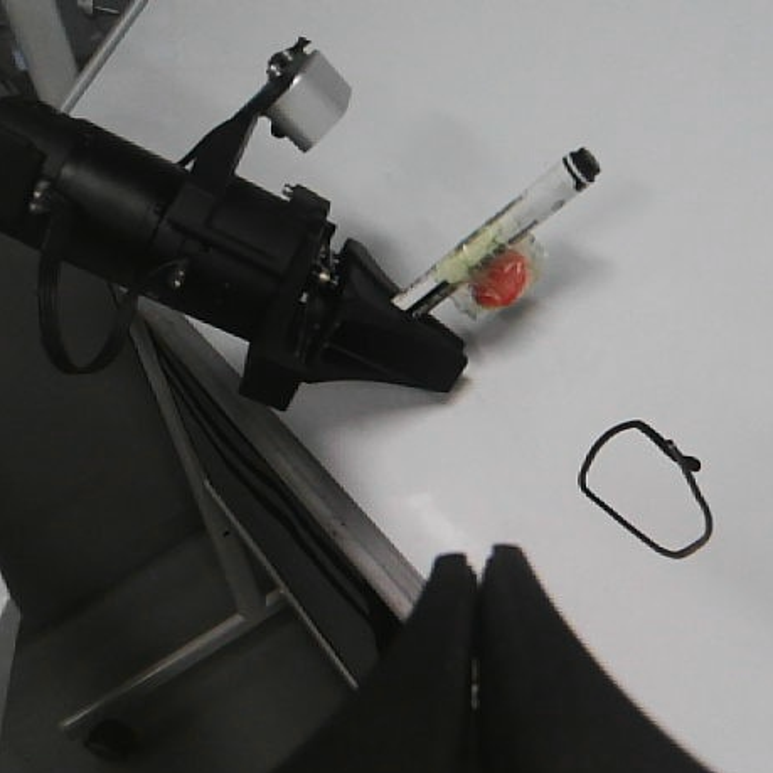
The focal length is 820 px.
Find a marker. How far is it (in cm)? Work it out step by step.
Position in the image: (546, 194)
Edges: (404, 308), (594, 157)
Apparent size = √((594 - 404)² + (308 - 157)²) = 243 px
Real size ≈ 10.4 cm
Distance = focal length · real size / apparent size = 820 · 10.4 / 243 = 35.1 cm
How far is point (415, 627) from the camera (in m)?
0.088
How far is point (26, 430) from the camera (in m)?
1.023
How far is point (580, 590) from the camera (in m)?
0.343
